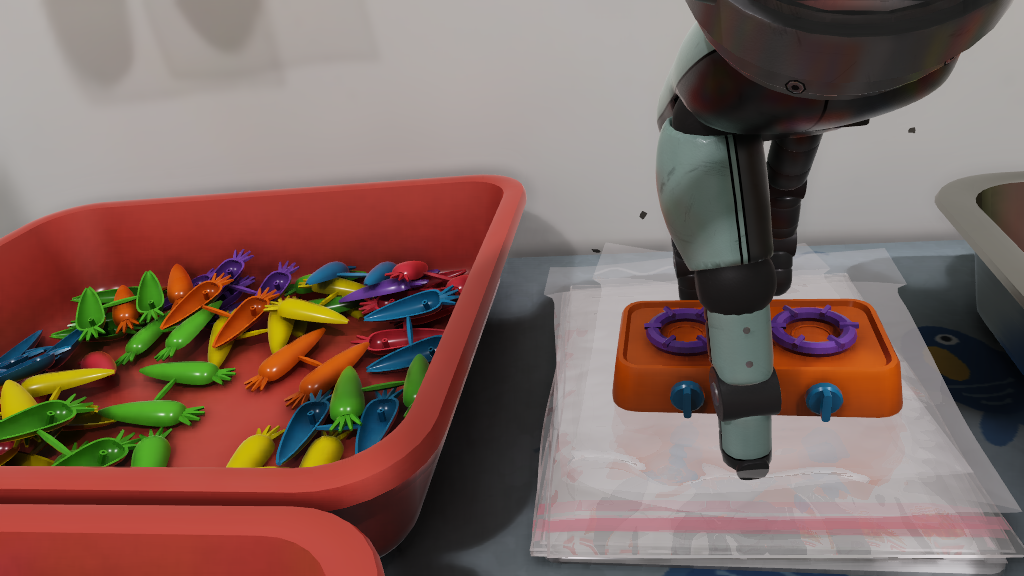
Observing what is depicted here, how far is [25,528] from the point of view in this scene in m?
0.182

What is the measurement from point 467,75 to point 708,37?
0.245 metres

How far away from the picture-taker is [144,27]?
400 mm

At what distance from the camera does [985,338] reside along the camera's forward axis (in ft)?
0.955

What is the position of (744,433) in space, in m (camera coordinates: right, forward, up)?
(0.069, 0.214, -0.043)

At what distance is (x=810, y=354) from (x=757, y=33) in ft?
0.473

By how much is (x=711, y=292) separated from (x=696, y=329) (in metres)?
0.076

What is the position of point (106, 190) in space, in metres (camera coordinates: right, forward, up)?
(-0.259, 0.457, 0.062)

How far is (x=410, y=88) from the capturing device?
0.391 meters

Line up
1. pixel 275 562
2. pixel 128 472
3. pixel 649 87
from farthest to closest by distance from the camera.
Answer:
1. pixel 649 87
2. pixel 128 472
3. pixel 275 562

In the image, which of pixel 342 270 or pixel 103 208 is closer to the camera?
pixel 342 270

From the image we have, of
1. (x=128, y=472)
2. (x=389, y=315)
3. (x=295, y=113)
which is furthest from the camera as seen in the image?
(x=295, y=113)

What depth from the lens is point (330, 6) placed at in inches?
14.85

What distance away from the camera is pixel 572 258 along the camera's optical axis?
1.331ft

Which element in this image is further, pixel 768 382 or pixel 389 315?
pixel 389 315

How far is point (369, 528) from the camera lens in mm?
210

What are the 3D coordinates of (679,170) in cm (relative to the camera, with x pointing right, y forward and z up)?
(4.6, 19.5, 3.2)

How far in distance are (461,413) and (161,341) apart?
18.5 cm

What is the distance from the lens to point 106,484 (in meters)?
0.193

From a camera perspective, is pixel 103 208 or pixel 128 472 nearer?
pixel 128 472

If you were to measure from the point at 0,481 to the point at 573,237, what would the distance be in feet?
0.962

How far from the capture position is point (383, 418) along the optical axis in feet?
0.934

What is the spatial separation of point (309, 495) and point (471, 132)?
25.8 cm
